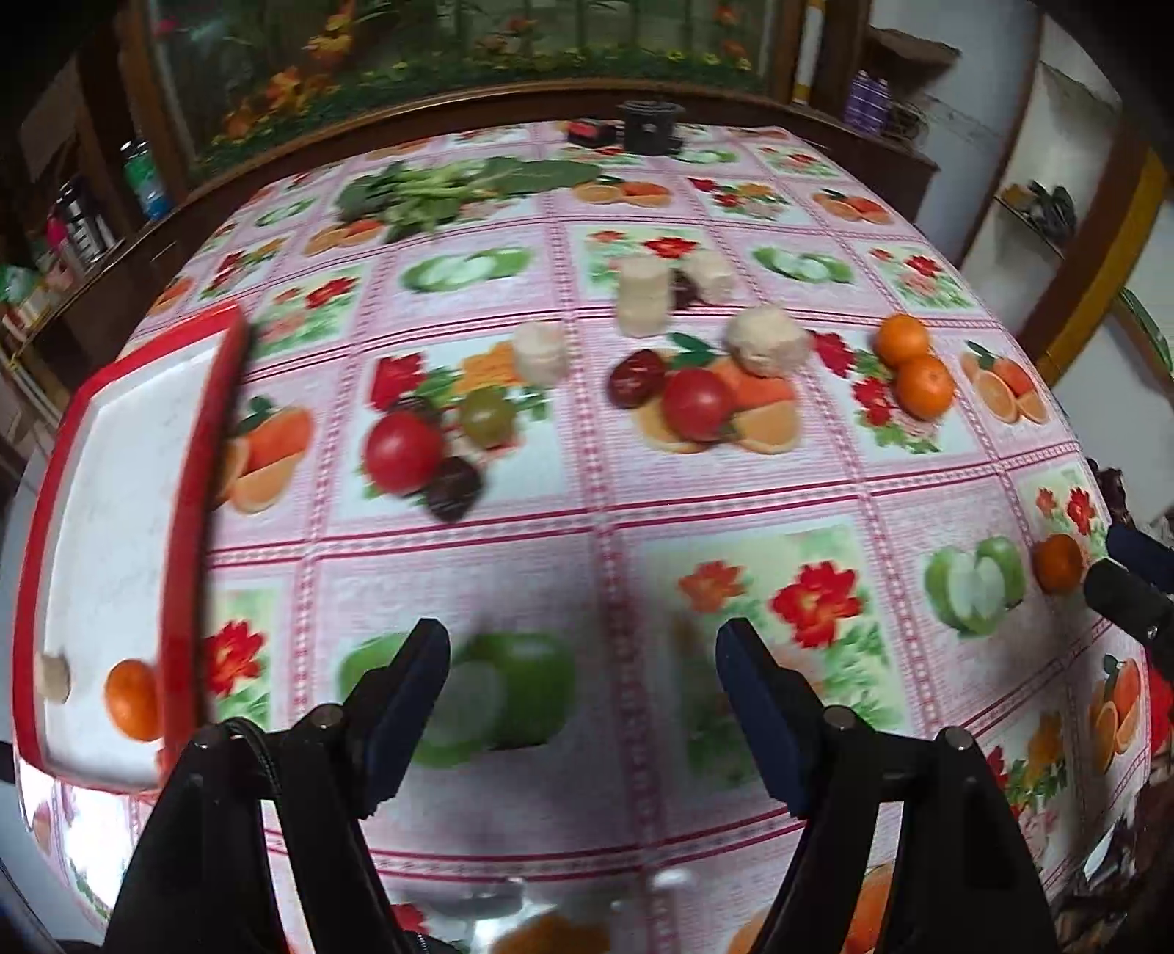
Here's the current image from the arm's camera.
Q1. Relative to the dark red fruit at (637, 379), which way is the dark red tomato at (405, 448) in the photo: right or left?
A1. left

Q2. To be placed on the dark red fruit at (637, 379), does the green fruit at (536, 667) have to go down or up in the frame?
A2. up

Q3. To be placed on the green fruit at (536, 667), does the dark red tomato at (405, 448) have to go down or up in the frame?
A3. down

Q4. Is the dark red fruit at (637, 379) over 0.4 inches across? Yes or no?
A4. Yes

